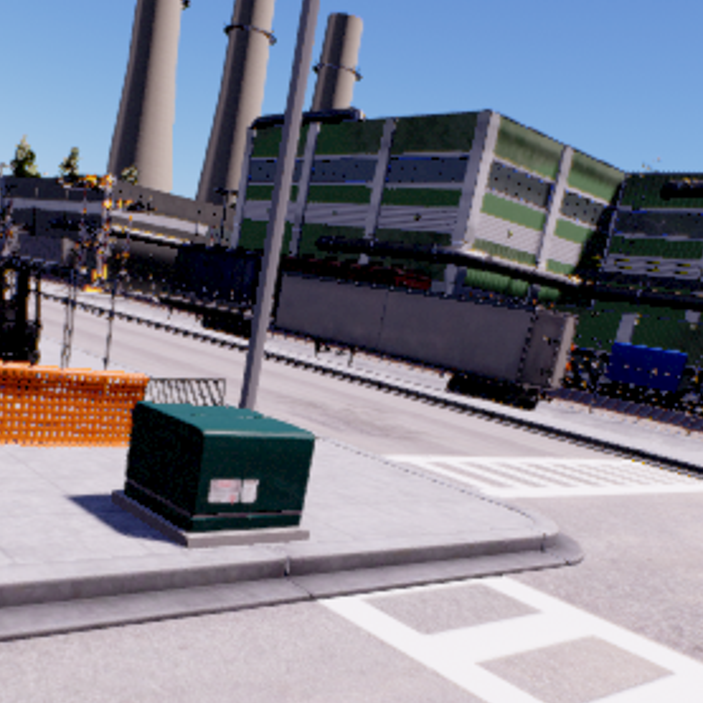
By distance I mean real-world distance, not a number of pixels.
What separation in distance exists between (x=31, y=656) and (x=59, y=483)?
3.66 meters

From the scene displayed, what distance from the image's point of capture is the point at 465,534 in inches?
379

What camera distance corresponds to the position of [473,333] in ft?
105

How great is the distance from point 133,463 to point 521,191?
169 ft

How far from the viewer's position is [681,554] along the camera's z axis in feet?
39.5

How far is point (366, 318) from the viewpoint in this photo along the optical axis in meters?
36.6

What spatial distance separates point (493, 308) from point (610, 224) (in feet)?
119

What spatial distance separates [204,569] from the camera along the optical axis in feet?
22.3

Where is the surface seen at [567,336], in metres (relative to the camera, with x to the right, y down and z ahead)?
(7.93, -0.28, 31.78)

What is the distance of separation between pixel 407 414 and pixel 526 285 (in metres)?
37.2

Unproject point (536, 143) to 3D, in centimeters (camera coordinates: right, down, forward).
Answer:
(1152, -1254, 5672)

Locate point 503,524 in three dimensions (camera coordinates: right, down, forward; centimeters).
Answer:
(199, 232, 1066)

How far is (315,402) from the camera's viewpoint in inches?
888

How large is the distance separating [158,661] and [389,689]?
171 cm

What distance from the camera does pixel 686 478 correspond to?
20.8 m

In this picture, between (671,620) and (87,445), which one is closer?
(671,620)

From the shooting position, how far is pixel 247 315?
43.5 m

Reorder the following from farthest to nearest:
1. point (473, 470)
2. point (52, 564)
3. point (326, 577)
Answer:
point (473, 470) > point (326, 577) > point (52, 564)

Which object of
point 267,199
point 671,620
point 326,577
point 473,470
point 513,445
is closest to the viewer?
point 326,577

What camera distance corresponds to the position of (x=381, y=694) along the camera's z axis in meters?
5.56

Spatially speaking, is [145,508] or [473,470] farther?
[473,470]

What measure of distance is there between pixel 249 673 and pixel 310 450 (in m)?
2.97

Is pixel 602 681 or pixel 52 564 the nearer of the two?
pixel 52 564
